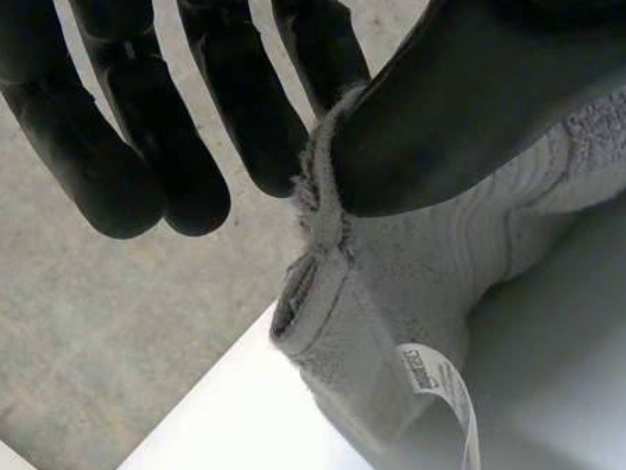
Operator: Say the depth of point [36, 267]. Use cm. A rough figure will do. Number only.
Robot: 59
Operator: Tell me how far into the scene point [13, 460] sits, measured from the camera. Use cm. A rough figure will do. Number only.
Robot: 55
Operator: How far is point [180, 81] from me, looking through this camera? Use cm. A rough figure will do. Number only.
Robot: 63
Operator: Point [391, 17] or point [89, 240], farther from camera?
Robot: point [391, 17]
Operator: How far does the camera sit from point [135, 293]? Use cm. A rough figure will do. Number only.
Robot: 62
